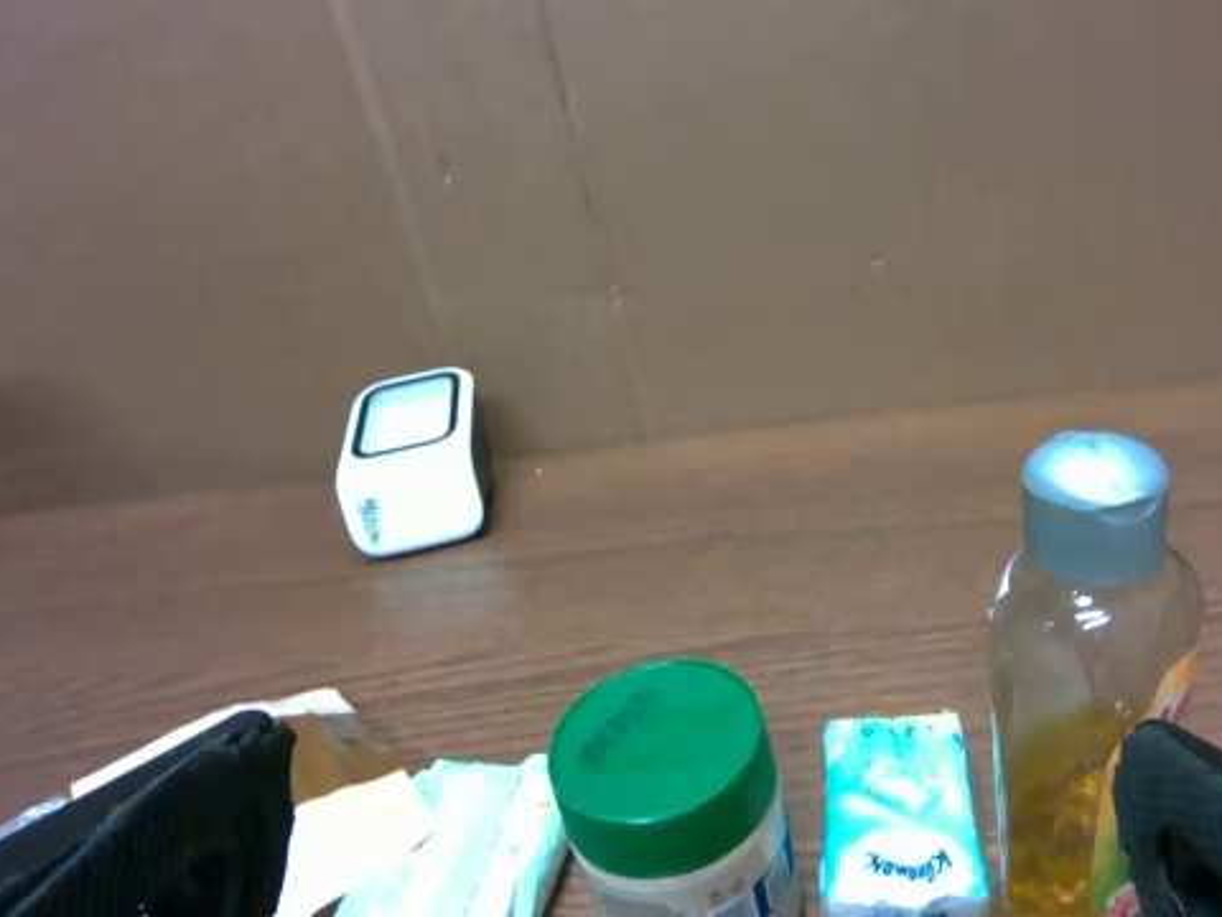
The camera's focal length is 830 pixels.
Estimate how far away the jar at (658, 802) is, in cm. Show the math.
Actual size ≈ 6.1 cm
Edges: (563, 824), (777, 777)
Size in pixels = √((777 - 563)² + (824 - 777)²) = 219 px
Depth = focal length · actual size / size in pixels = 830 · 6.1 / 219 = 23.1 cm
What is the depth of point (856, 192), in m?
0.56
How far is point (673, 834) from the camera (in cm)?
21.7
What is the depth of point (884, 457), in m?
0.55
